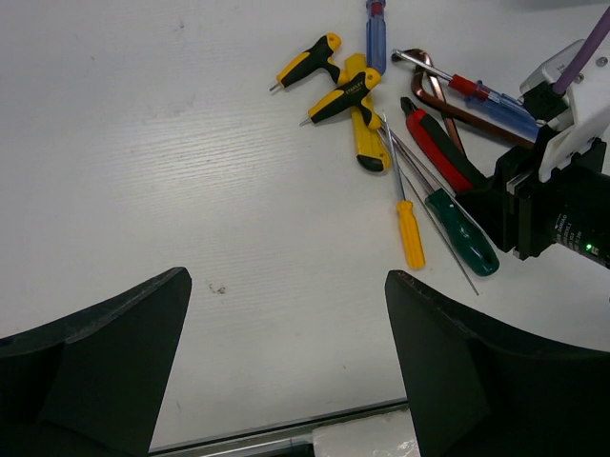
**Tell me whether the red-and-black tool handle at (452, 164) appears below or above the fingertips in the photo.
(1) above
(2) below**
1

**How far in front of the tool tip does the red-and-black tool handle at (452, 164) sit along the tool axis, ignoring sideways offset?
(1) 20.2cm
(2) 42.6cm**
1

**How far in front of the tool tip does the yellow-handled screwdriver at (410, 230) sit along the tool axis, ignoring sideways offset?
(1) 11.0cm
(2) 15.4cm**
2

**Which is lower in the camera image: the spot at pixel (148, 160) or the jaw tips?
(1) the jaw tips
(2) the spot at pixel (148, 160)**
1

